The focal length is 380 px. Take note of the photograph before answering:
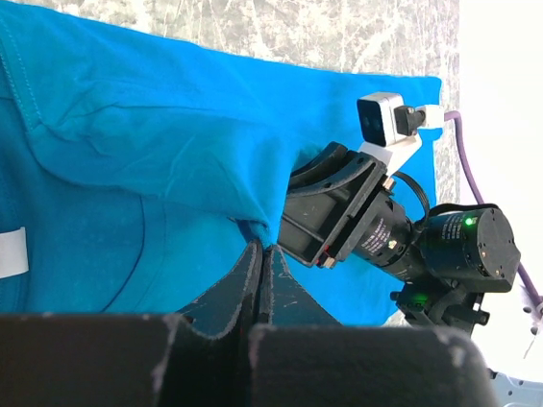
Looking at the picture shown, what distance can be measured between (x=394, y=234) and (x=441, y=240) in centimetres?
3.8

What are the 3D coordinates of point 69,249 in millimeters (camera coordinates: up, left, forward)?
(-28, 123, 231)

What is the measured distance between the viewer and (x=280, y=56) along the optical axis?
0.358m

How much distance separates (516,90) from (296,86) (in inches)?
20.10

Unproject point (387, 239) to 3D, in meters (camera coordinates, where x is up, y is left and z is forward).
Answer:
(-0.031, -0.100, 0.321)

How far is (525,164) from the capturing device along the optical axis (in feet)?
2.206

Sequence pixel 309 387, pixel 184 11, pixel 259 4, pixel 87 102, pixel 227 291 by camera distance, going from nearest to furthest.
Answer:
pixel 309 387 → pixel 227 291 → pixel 87 102 → pixel 184 11 → pixel 259 4

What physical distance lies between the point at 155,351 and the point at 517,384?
0.572m

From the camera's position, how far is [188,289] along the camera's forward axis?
0.299 meters

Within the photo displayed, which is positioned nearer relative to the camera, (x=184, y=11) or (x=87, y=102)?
(x=87, y=102)

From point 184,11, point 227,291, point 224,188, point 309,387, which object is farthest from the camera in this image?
point 184,11

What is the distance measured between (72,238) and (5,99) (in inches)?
3.36

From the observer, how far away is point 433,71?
2.001 feet

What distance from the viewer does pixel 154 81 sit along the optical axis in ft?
0.848

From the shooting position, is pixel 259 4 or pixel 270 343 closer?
pixel 270 343

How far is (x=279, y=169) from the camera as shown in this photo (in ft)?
0.734

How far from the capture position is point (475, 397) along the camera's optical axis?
0.029 metres

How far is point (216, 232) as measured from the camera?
314 millimetres

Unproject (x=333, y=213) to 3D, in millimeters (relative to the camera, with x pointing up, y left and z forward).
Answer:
(-8, -49, 292)

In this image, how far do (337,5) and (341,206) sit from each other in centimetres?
25.7

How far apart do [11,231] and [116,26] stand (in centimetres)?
14.1

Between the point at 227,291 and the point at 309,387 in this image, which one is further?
the point at 227,291

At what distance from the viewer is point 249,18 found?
1.076 feet
